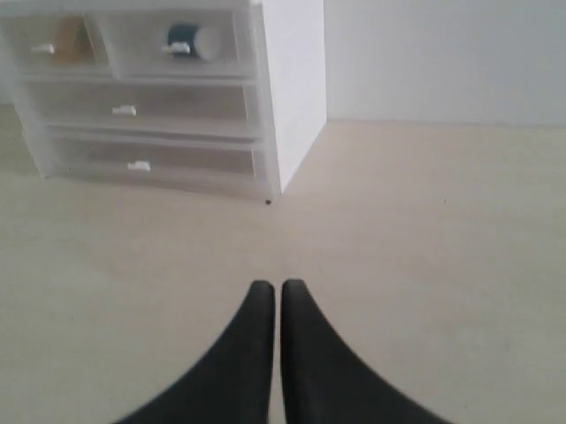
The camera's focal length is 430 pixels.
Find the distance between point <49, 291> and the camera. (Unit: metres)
0.421
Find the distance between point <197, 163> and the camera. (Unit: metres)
0.546
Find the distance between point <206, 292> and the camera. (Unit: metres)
0.400
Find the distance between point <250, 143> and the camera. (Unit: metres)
0.499
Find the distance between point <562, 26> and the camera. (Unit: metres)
0.563
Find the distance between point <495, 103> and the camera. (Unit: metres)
0.639
